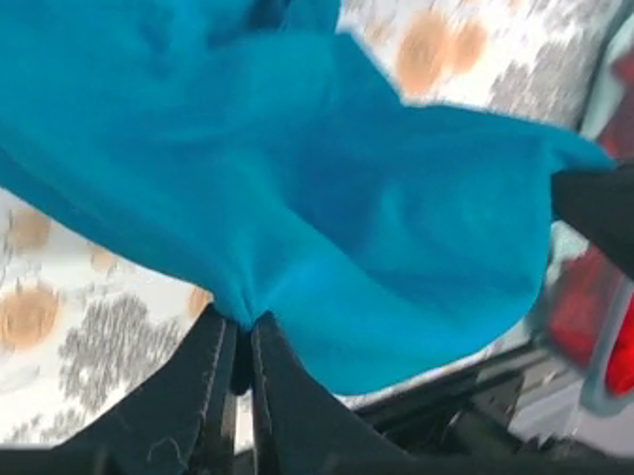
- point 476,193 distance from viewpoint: 0.252 m
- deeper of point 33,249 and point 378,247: Point 33,249
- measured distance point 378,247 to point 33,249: 0.142 m
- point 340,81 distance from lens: 0.345 m
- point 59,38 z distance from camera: 0.253 m
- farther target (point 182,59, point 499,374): Point 499,374
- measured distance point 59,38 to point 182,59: 0.051 m
